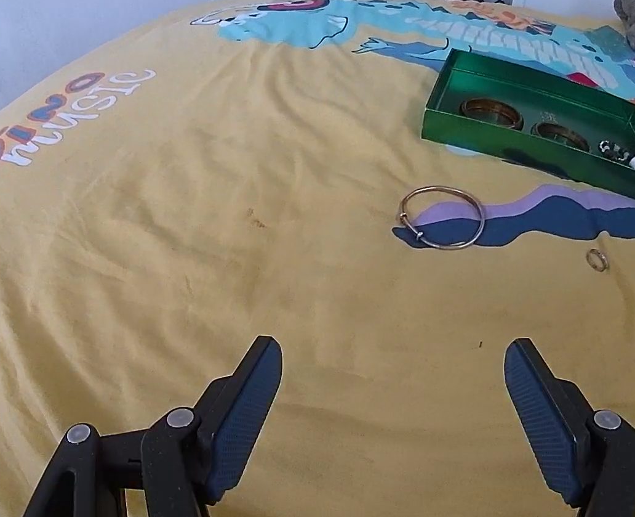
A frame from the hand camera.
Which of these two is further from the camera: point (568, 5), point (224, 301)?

It's point (568, 5).

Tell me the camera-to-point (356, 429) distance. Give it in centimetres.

The camera is 18.5 centimetres from point (356, 429).

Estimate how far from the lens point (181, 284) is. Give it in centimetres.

It's 24.9 centimetres away.

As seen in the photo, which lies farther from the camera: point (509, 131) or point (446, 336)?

That would be point (509, 131).

